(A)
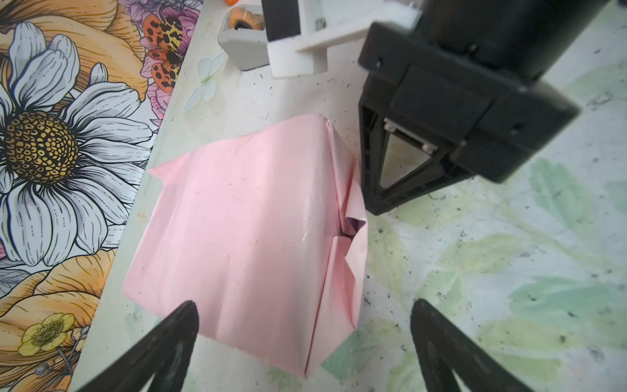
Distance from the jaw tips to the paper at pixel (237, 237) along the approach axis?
0.060 m.
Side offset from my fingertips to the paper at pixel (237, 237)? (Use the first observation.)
Left 0.045 m.
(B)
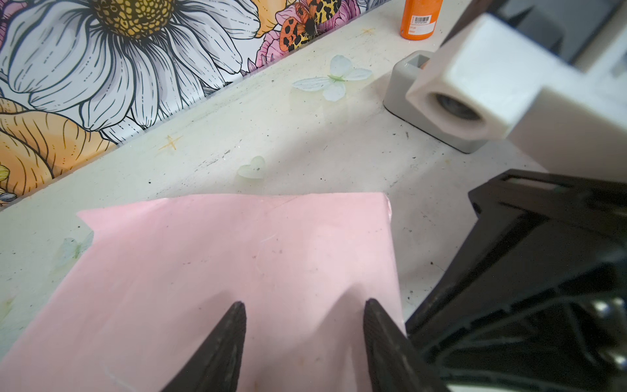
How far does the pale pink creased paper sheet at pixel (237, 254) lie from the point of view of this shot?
0.119 m.
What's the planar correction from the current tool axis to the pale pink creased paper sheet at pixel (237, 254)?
Left 0.036 m, up 0.005 m.
